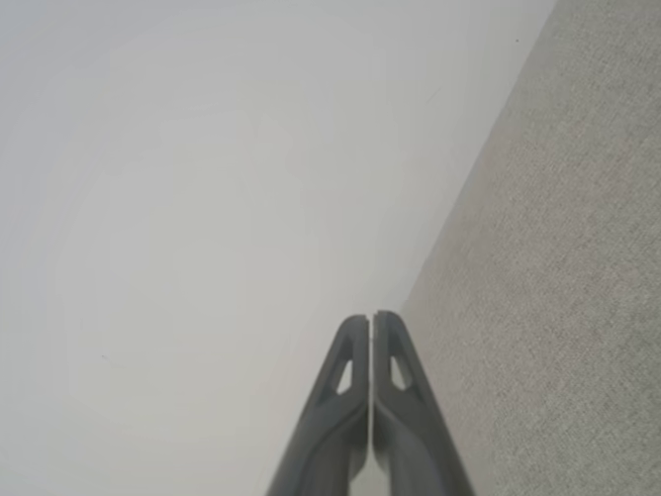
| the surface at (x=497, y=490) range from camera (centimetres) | 23.7 |
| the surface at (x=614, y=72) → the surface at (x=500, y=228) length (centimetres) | 11.1 |
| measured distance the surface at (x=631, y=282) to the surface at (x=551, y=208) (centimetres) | 7.8 |
